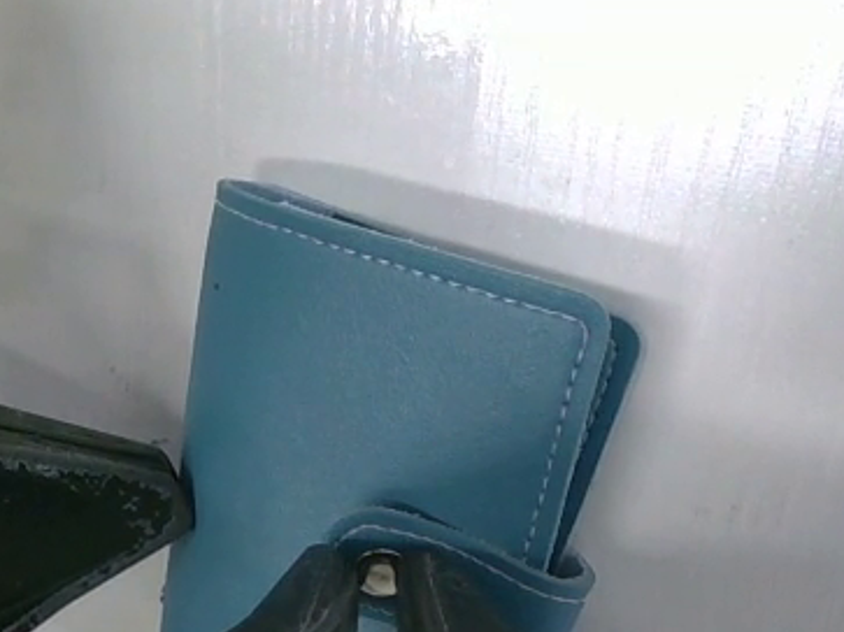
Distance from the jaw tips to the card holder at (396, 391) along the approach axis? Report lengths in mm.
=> 20
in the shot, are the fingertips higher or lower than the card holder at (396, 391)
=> Lower
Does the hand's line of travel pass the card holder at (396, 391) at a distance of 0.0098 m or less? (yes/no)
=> No
